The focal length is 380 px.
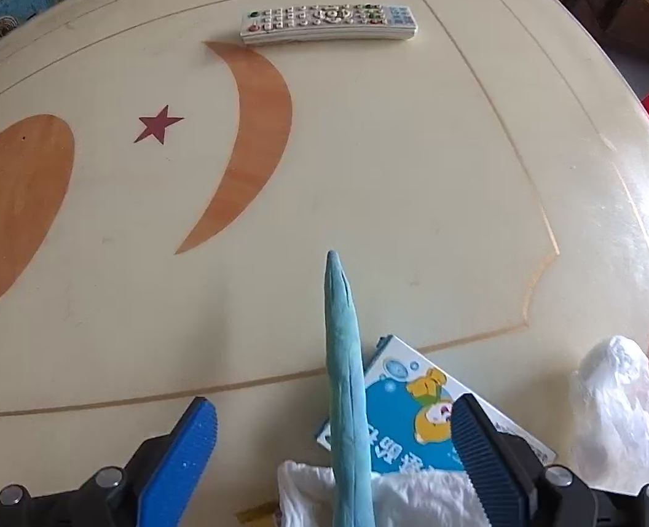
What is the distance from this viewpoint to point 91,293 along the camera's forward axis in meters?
0.201

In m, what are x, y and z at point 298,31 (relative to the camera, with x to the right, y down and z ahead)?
(-0.021, -0.185, 0.258)

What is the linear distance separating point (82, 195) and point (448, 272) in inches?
9.76

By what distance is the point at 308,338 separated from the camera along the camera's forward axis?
0.628ft

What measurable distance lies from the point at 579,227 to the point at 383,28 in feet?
0.686

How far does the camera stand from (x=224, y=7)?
300 mm

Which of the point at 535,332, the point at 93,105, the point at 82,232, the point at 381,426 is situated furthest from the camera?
the point at 93,105

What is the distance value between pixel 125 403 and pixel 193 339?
5.6 cm

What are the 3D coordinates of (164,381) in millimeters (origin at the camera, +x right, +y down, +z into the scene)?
(-87, 61, 184)

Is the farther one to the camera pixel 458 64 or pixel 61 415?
pixel 458 64

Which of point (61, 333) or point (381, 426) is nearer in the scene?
point (381, 426)

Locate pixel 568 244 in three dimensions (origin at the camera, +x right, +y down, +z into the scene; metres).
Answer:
(0.158, -0.017, 0.210)

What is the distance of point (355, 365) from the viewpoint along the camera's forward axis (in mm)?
144

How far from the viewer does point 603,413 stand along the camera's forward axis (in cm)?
13.6

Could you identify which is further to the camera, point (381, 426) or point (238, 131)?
point (238, 131)

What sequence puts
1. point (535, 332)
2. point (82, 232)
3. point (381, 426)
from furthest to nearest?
point (82, 232) → point (535, 332) → point (381, 426)

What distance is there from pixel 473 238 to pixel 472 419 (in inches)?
5.42

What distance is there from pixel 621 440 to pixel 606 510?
114mm

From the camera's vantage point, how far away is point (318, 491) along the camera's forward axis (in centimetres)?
13.0

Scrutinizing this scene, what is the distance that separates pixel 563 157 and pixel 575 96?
9.2 cm

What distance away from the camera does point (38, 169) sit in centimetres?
23.9

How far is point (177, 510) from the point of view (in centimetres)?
7.5

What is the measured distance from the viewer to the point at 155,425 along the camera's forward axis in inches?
6.89
